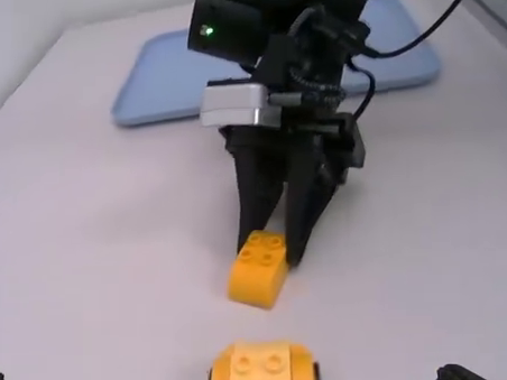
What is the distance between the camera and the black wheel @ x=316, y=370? ~23.7 centimeters
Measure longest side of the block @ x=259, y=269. ~5.3 centimeters
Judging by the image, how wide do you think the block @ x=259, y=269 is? ~3.7 centimeters
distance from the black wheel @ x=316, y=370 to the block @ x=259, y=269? ~8.1 centimeters
